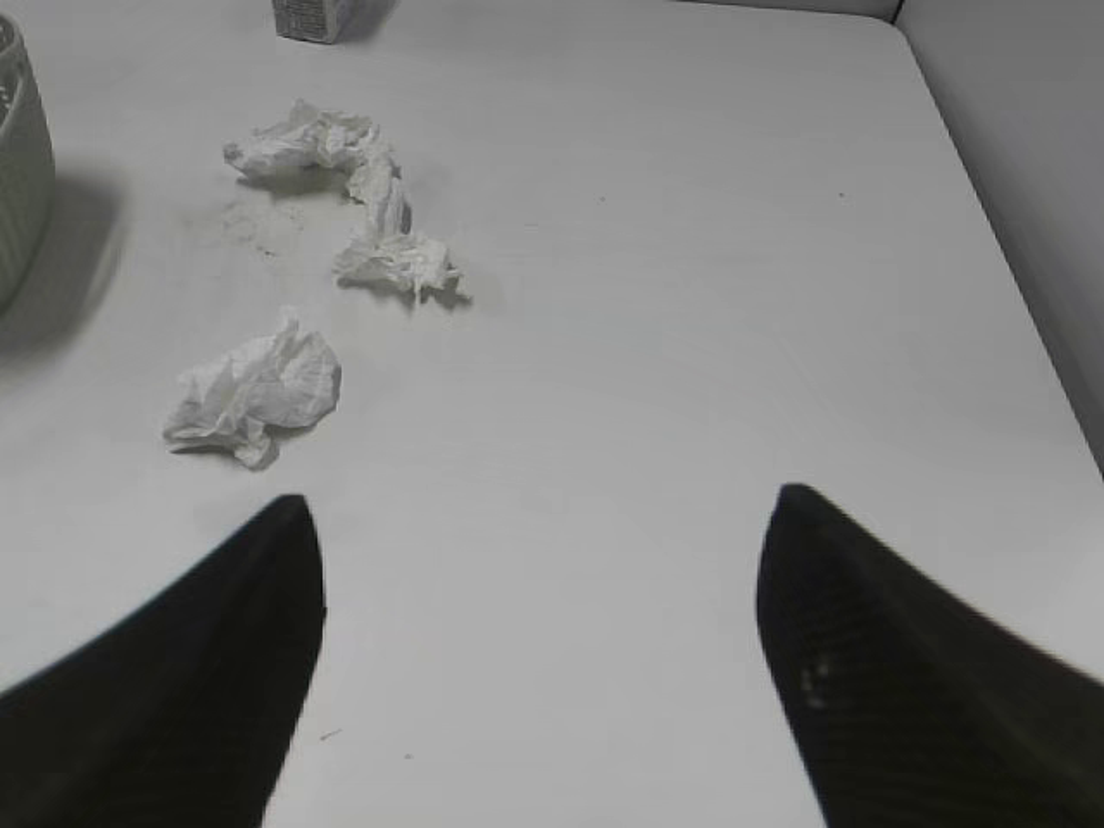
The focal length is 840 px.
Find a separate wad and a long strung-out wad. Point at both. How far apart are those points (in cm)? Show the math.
Separate wad: at (254, 388), depth ~ 35.0 cm
Long strung-out wad: at (378, 187), depth ~ 45.1 cm
Gap across the image ~ 11.1 cm
Depth gap = 45.1 - 35.0 = 10.1 cm
Total distance = sqrt(gap across the image**2 + depth gap**2) = sqrt(11.1**2 + 10.1**2) = 15.0 cm
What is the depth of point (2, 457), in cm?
34.9
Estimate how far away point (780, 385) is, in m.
0.404
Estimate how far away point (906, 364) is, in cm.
41.8
